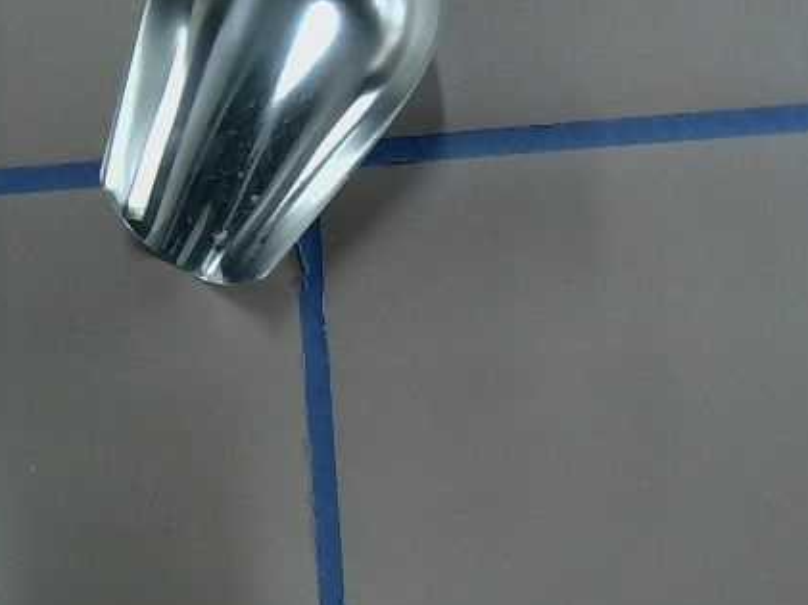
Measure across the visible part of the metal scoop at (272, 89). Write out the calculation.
True span ≈ 9.3 cm
Opposite edges: (135, 52), (390, 121)
Apparent span = √((390 - 135)² + (121 - 52)²) = 264 px
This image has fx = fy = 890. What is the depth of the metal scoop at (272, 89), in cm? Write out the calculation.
Distance from the camera = focal length · true span / apparent span = 890 · 9.3 / 264 = 31.4 cm
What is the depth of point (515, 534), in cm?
33.9
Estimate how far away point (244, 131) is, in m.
0.318
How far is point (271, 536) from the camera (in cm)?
34.4
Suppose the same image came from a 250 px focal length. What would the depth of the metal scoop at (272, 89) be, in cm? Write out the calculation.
Distance from the camera = focal length · true span / apparent span = 250 · 9.3 / 264 = 8.8 cm
